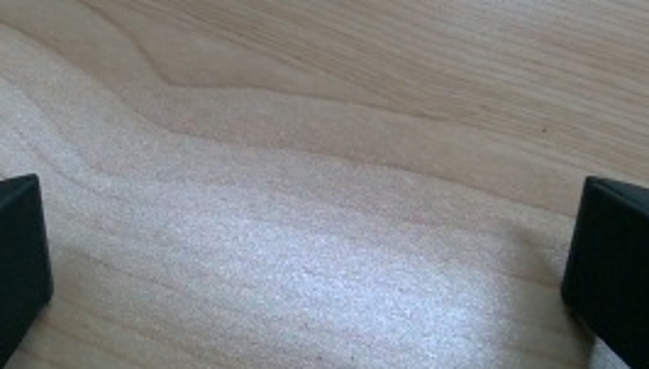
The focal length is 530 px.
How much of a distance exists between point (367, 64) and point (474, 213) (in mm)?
52

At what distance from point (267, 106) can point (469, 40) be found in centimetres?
6.6

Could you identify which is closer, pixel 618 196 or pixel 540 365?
pixel 618 196

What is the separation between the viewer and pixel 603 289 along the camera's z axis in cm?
9.5

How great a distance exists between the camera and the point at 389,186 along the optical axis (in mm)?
142

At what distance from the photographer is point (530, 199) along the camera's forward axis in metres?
0.145

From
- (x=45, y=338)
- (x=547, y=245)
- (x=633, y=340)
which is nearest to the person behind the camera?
(x=633, y=340)

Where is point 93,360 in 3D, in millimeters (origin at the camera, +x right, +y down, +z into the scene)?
(-52, 39, 115)

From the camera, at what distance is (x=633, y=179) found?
0.152 meters

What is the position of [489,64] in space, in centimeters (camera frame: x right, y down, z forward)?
(4.8, -3.6, 16.3)

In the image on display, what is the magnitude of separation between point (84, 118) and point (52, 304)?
5.1cm

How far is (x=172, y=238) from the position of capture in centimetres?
12.9

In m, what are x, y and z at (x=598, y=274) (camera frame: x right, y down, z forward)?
(0.046, 0.015, 0.096)

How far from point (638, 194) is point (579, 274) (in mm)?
18

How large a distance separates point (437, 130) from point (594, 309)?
6.6 centimetres

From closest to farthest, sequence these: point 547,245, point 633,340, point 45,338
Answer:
1. point 633,340
2. point 45,338
3. point 547,245

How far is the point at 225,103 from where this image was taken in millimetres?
147

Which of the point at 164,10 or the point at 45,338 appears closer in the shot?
the point at 45,338

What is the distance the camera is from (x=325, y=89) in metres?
0.152

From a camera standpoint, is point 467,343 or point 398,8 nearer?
point 467,343

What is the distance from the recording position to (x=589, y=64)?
0.166 metres

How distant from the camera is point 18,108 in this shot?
13.8 centimetres

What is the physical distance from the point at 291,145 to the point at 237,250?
0.107 feet
